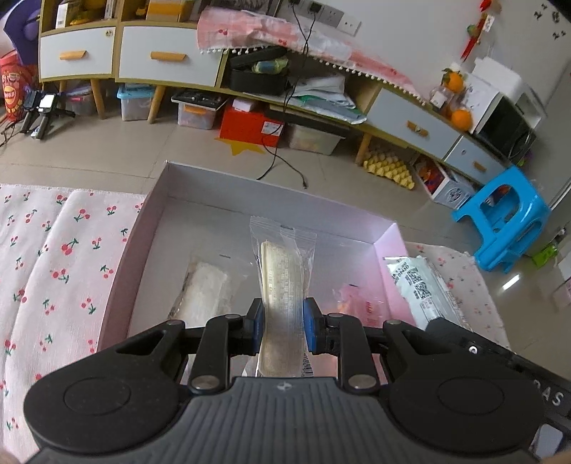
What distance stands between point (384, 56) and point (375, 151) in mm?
472

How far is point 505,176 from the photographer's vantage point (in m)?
0.906

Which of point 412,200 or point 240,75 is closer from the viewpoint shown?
point 240,75

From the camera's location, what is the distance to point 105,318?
4.77 inches

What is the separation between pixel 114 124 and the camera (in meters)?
0.801

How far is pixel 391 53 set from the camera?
35.09 inches

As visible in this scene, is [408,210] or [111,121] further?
[408,210]

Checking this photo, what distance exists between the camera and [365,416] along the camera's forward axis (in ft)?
0.149

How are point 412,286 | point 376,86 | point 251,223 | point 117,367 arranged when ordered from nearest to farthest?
point 117,367
point 412,286
point 251,223
point 376,86

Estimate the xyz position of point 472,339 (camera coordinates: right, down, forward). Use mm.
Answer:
(96, 49, 102)

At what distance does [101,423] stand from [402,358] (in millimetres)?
80

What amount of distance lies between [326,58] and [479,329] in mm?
853

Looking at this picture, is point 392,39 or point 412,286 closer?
point 412,286

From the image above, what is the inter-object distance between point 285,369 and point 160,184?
0.172 m

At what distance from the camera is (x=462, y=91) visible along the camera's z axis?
888 mm

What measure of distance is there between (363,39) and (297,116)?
0.508 metres

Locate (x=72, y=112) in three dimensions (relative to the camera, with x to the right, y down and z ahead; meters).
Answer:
(-0.855, -0.527, 0.722)

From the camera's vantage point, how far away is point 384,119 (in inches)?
34.96

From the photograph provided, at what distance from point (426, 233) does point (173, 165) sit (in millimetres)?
1052

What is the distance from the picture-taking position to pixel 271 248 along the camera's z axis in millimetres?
169

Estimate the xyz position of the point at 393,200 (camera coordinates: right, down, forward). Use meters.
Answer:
(0.465, -0.179, 1.050)

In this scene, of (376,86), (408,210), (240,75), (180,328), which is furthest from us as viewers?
(408,210)

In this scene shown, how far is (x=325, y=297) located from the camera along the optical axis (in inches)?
9.56
